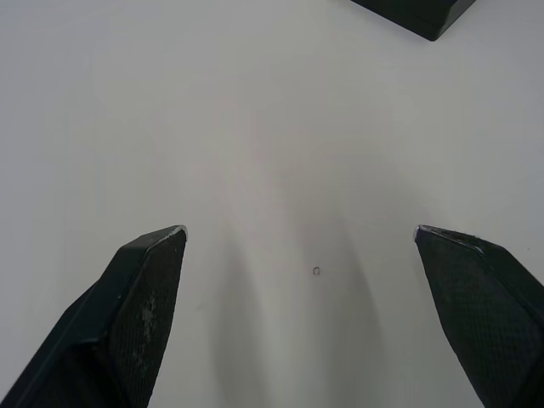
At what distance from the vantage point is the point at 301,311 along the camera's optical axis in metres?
0.126

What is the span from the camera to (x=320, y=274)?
13.1 cm

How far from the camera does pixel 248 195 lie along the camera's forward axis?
14.8 centimetres

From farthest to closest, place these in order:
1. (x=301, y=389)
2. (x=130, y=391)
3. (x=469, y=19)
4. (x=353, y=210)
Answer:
(x=469, y=19)
(x=353, y=210)
(x=301, y=389)
(x=130, y=391)

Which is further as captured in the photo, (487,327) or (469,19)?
(469,19)

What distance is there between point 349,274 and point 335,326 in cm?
2.0

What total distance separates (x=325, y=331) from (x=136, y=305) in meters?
0.079

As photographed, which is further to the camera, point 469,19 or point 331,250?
point 469,19

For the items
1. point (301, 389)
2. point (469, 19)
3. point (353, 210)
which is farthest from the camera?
point (469, 19)

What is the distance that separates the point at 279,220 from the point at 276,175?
0.021 meters

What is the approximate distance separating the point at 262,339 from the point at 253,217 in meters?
0.049

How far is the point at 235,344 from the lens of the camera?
124 millimetres

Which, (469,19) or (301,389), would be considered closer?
(301,389)

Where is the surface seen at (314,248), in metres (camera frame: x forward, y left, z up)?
(0.135, -0.017, -0.018)

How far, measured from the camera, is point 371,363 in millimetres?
115

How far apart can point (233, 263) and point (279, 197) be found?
3.4 centimetres

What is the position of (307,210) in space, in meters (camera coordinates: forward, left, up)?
(0.142, -0.015, -0.003)

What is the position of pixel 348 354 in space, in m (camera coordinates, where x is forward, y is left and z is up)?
(0.118, -0.027, -0.053)

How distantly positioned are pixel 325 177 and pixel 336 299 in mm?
52

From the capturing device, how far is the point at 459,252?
7.7 centimetres

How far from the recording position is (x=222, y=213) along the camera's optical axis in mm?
146

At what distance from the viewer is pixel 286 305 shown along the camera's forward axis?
5.03 inches

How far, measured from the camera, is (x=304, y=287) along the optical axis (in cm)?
12.9
